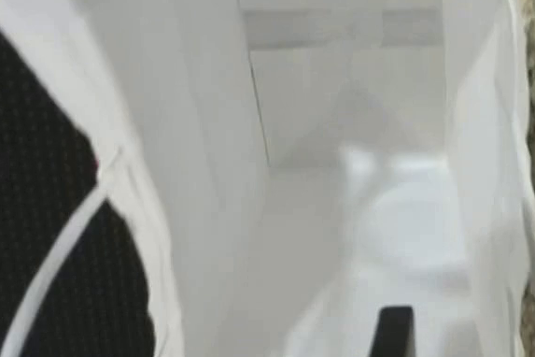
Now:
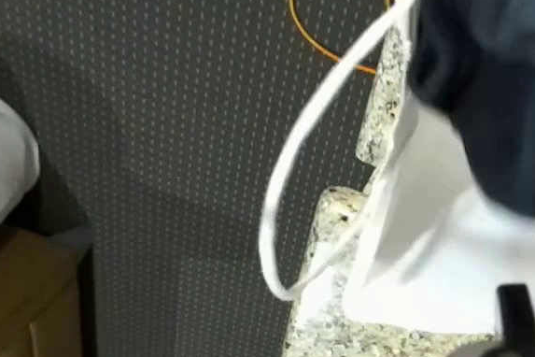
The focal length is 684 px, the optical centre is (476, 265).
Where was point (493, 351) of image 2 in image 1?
on the gripper
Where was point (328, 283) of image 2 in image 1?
out of view
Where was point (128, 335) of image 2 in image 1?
out of view
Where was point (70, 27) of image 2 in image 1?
out of view
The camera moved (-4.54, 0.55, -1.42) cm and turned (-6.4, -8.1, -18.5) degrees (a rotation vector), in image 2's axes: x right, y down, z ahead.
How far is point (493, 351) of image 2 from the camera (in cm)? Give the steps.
Same point in image 1: it moves with the camera, so can't triangulate
Estimated depth ≈ 12.9 cm
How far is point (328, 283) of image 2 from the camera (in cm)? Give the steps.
Same point in image 1: out of view, so can't triangulate
Estimated depth ≈ 61.6 cm
